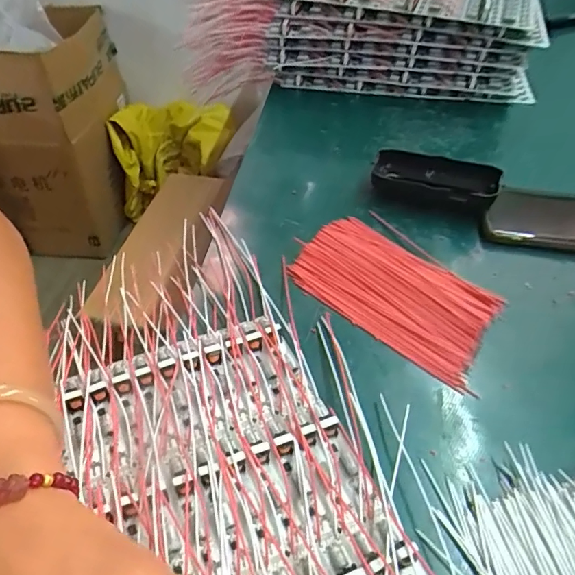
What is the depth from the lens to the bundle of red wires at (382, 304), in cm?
36.4
